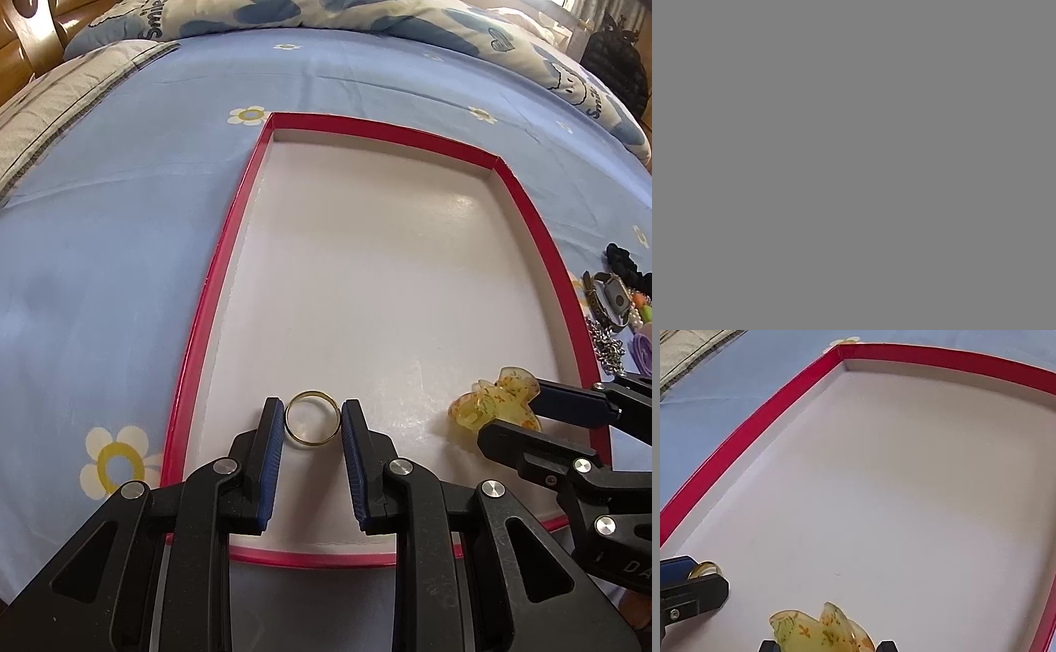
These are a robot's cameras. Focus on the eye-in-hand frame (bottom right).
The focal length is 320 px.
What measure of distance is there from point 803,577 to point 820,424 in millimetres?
128

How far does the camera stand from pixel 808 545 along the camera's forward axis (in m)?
0.17

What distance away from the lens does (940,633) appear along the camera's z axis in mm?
121

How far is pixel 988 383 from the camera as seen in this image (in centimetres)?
22.6

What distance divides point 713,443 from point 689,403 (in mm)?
141

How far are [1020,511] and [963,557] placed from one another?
0.04 m

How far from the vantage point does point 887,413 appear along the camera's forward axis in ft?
0.76

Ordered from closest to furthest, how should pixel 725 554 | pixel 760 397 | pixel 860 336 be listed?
pixel 725 554 → pixel 760 397 → pixel 860 336

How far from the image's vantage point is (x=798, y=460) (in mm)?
218

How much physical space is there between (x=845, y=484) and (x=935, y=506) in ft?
0.18

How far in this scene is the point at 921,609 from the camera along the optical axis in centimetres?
13.1

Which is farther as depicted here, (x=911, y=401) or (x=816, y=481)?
(x=911, y=401)

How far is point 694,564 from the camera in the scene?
6.48 inches

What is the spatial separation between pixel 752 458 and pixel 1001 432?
17.4cm

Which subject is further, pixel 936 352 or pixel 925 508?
pixel 936 352

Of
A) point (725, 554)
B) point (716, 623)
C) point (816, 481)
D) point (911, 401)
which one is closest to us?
point (716, 623)

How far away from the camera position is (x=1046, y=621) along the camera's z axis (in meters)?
0.10

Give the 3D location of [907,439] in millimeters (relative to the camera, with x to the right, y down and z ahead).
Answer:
(32, -34, 207)

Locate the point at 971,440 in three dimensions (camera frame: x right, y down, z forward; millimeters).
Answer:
(71, -35, 195)

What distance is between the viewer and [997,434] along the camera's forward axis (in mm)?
194

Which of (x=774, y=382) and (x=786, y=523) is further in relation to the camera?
(x=774, y=382)

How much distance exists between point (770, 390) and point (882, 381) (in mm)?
115

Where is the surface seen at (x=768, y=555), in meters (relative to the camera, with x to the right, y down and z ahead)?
(-0.049, 0.034, 0.169)
